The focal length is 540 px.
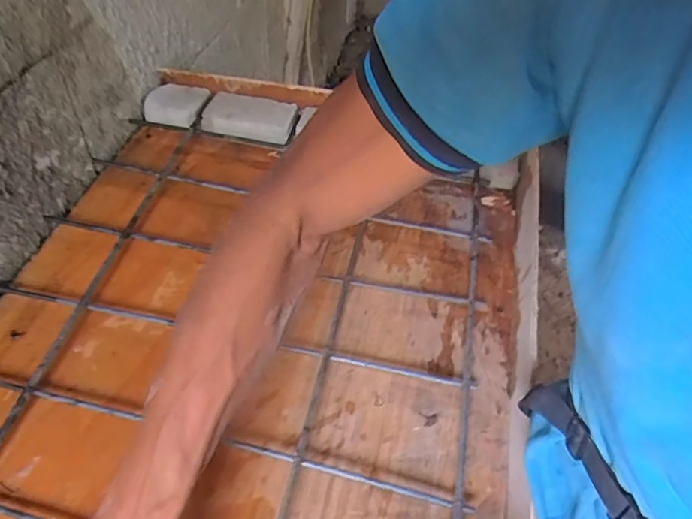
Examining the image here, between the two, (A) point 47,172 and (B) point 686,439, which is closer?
(B) point 686,439

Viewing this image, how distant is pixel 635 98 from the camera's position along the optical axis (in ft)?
0.707

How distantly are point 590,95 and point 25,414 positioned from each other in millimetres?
566

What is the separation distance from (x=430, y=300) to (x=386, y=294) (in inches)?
2.17

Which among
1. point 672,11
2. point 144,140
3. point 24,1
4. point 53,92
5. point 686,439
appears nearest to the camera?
point 672,11

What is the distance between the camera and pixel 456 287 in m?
0.681

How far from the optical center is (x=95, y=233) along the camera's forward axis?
0.700m

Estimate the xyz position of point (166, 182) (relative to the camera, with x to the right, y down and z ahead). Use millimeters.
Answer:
(-260, -112, 764)

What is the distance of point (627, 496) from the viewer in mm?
372

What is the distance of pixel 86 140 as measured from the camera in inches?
29.70

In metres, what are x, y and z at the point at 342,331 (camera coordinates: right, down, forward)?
(-0.005, 0.084, 0.632)

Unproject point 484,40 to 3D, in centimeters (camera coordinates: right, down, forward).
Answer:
(6.0, -9.6, 24.1)

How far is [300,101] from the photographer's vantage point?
0.878 metres

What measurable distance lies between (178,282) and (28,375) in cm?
19.4

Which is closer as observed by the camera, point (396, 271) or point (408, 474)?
point (408, 474)

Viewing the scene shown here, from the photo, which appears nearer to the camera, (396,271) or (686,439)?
(686,439)

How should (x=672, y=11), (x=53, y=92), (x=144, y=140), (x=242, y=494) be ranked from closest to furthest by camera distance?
(x=672, y=11)
(x=242, y=494)
(x=53, y=92)
(x=144, y=140)

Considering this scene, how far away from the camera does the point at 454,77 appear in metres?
0.251

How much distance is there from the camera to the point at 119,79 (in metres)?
0.801

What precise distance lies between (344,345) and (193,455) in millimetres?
309

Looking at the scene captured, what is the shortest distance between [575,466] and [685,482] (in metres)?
0.174

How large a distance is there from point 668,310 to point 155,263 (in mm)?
592

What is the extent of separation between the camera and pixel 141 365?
588 millimetres
